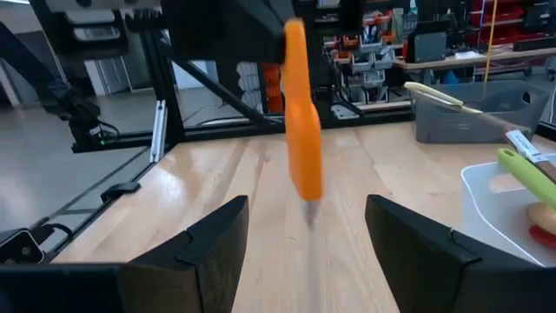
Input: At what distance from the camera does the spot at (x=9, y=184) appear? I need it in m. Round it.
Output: 2.79
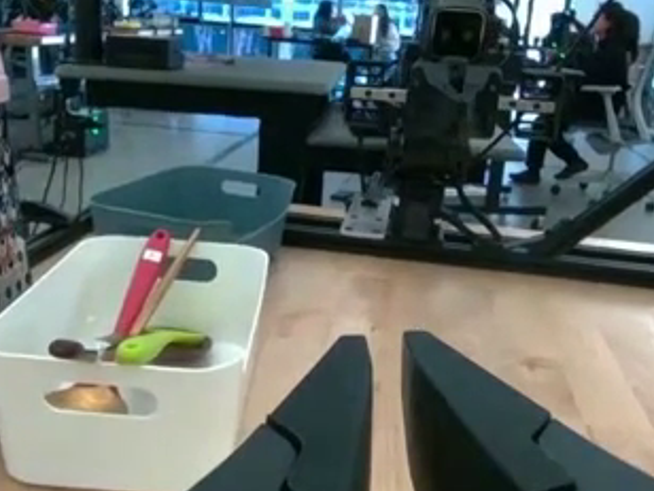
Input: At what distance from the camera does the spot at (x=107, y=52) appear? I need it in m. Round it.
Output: 1.14
